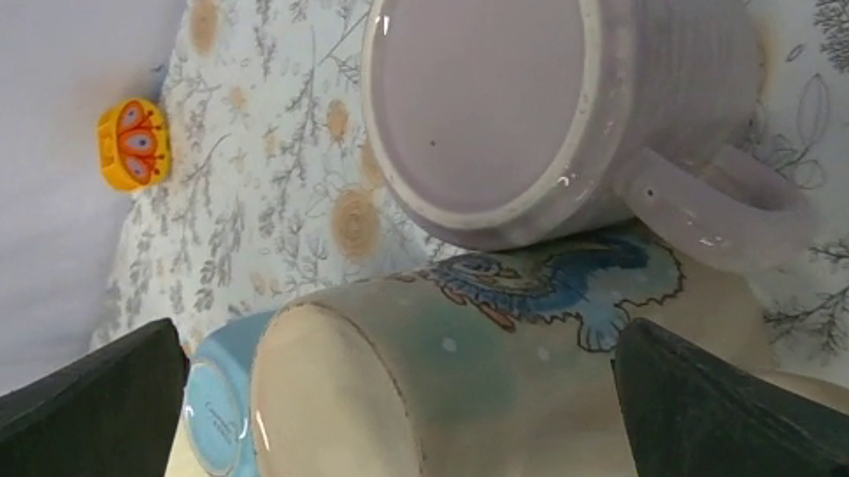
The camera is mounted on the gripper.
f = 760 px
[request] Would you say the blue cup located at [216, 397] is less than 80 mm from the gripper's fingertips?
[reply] No
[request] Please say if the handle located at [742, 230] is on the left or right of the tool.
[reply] Right
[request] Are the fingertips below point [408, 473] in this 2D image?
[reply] No
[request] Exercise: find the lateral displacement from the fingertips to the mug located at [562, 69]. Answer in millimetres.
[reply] Right by 40 mm
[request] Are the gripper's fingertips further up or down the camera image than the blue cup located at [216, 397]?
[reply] Up
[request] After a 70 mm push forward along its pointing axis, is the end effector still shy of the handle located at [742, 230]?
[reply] No
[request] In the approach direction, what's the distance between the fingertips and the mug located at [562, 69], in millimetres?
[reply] 71 mm
